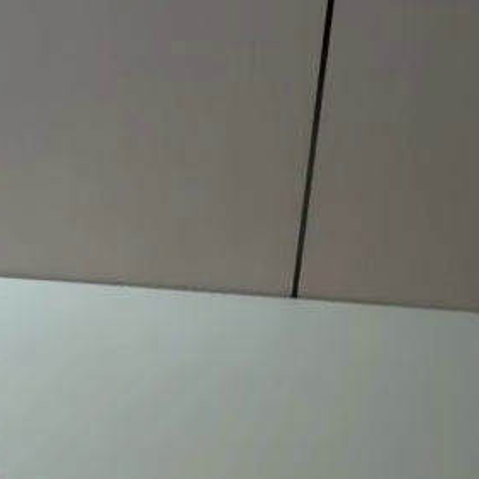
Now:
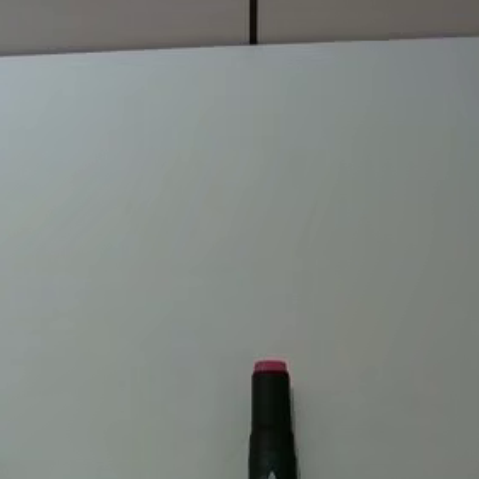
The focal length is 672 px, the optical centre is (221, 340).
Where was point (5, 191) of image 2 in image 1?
[105, 384]
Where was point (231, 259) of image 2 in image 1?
[263, 455]
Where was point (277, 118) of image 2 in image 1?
[307, 354]
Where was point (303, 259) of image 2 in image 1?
[315, 462]
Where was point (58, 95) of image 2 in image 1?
[149, 318]
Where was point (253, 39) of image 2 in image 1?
[294, 294]
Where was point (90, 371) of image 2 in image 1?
out of view
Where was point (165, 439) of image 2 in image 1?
out of view
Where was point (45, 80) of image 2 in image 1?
[140, 306]
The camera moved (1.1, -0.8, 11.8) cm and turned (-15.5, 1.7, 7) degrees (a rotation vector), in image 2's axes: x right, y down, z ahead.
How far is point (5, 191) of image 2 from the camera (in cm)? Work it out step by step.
Same point in image 1: (105, 384)
Lens distortion: small
Without the rotation = (105, 384) rotated by (15.5, -1.7, -7) degrees = (77, 216)
Parallax in x = 77 - 5 = 72 px
Pixels from centre = 77 - 221 = -144 px
Depth = (focal length * move right - pixels from centre * move ahead) / parallax = (672 * 1.1 - (-144) * 11.8) / 72 = (739.2 - (-1699.2)) / 72 = 2438.4 / 72 = 33.9 cm
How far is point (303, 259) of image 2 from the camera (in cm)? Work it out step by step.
Same point in image 1: (315, 462)
Lens distortion: small
Without the rotation = (315, 462) rotated by (15.5, -1.7, -7) degrees = (297, 268)
Parallax in y = 268 - 259 = 9 px, too small to triangulate
Estimated depth: about 30.7 cm
